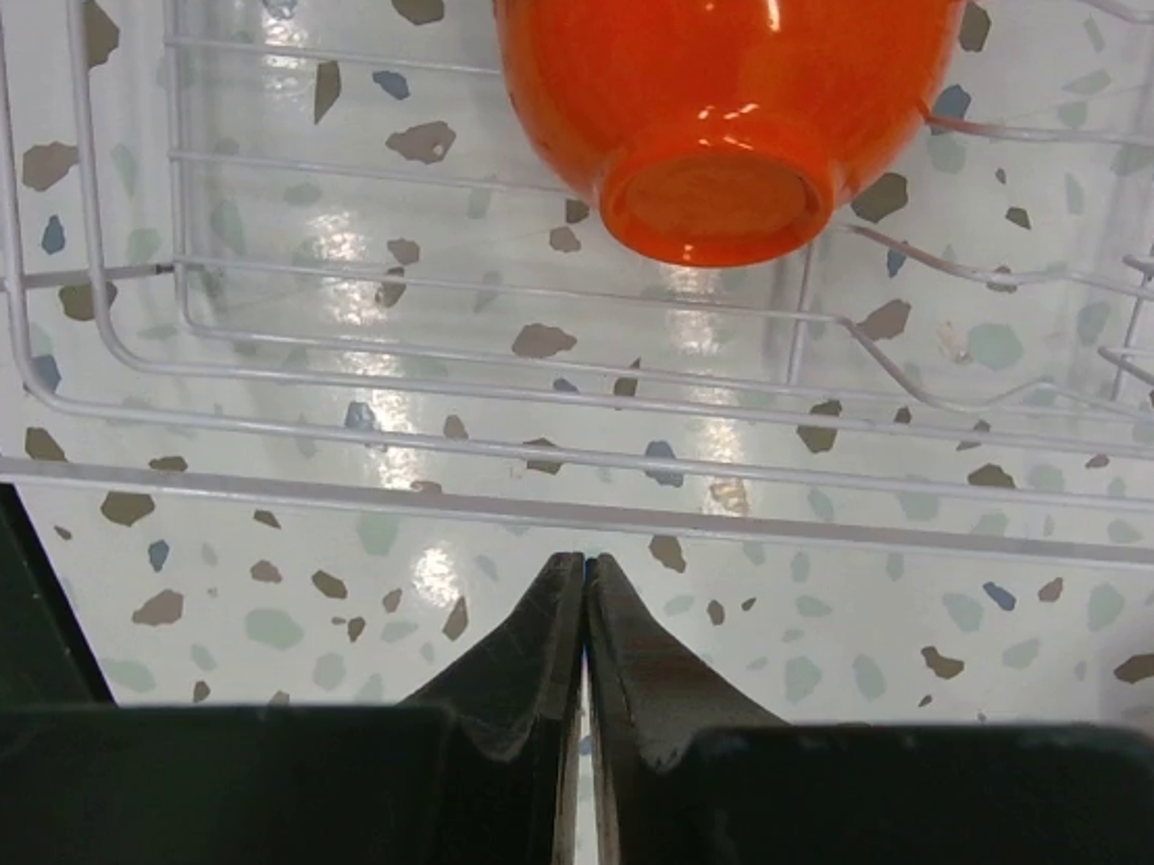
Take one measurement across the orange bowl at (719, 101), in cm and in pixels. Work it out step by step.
True size ~ 9.2 cm
Edges: (517, 113), (923, 113)
Apparent size = 923 - 517 = 406 px
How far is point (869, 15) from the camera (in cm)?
15.7
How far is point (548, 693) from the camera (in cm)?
8.5
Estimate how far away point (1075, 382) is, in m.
0.286
